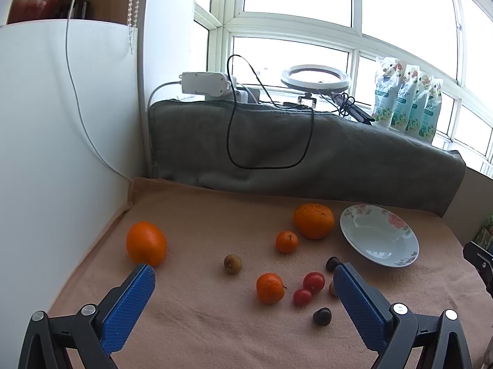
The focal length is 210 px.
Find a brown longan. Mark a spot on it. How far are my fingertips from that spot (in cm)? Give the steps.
Where the fingertips would meet: at (244, 257), depth ≈ 13.1 cm
Brown longan: at (232, 263), depth ≈ 29.3 cm
Ahead = object depth - fingertip depth = 29.3 - 13.1 = 16.2 cm
Right of the fingertips ≈ -1.7 cm
Down from the fingertips ≈ 5.2 cm
Straight-line distance = √(ahead² + right² + down²) = √(16.2² + (-1.7)² + 5.2²) = 17.1 cm
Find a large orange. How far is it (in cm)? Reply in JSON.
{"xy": [146, 243], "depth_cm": 27.5}
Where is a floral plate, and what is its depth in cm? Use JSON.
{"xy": [379, 235], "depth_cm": 37.1}
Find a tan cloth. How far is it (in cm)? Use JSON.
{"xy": [214, 346], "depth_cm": 20.2}
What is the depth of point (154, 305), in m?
0.24
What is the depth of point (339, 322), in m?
0.23
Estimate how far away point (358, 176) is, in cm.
40.2
